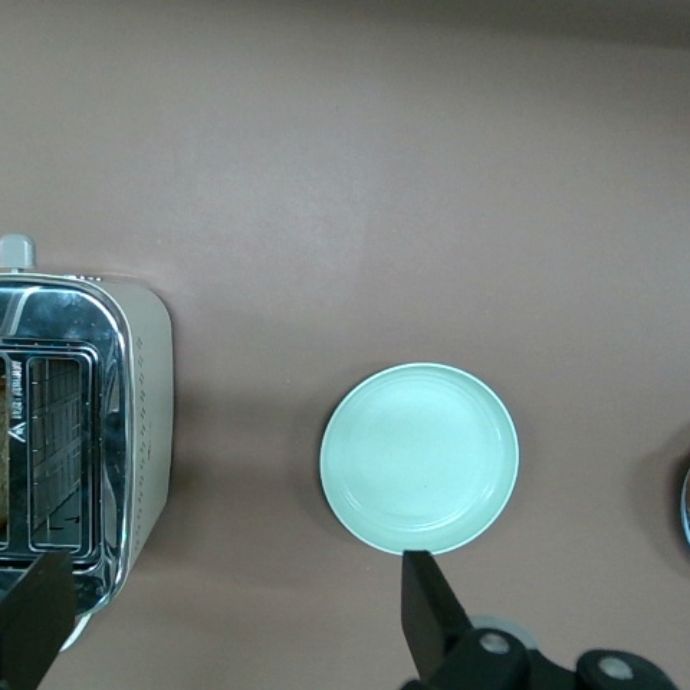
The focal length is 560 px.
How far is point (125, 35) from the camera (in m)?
0.53
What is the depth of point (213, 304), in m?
0.56
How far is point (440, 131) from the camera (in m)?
0.54
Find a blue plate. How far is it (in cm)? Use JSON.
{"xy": [419, 446], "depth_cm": 56.8}
